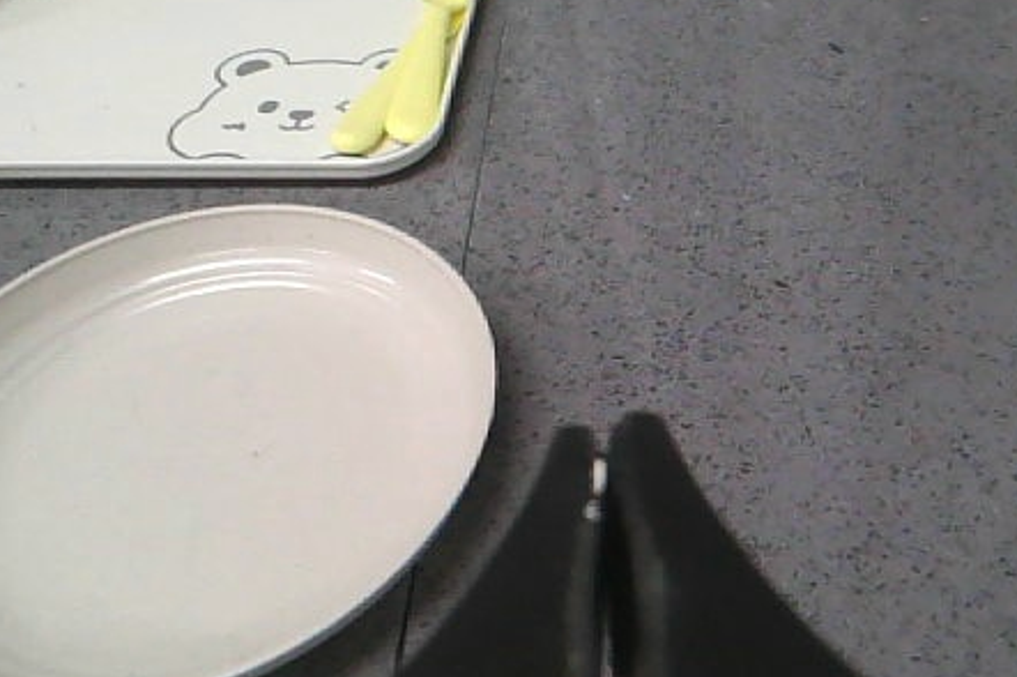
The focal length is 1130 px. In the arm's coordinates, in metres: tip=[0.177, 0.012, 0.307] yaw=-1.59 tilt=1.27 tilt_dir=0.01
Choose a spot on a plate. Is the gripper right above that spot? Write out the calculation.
Plate: at (196, 436)
Spot straight below the gripper: below the picture
Error right in the picture ≈ -0.159 m
Error up in the picture ≈ 0.179 m
Picture right, in the arm's axes = (cos(yaw), sin(yaw)) = (cos(-1.59), sin(-1.59)) = (-0.019, -1.000)
Picture up, in the arm's axes = (-sin(yaw), cos(yaw)) = (1.000, -0.019)
Move = error right * picture right + error up * picture up = -0.159 * (-0.019, -1.000) + 0.179 * (1.000, -0.019) = (0.182, 0.156) m
Goal = tip + move = (0.177, 0.012) + (0.182, 0.156) = (0.359, 0.168) m
Distance to move = sqrt(0.182^2 + 0.156^2) = 0.240 m
Lined up (within 0.02 m)? 0.240 >= 0.02, so no
